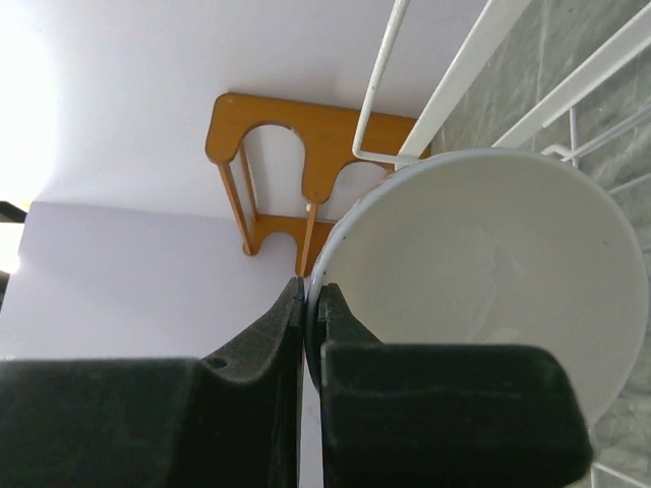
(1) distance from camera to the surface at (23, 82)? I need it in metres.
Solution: 0.547 metres
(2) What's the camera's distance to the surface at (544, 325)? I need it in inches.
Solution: 6.4 inches
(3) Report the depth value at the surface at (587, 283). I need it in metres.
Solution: 0.152 metres
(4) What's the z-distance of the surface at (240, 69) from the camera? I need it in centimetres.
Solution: 50.4 centimetres
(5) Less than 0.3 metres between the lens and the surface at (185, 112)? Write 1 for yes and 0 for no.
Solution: 0
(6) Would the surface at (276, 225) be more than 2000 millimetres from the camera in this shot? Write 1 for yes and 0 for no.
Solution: 0
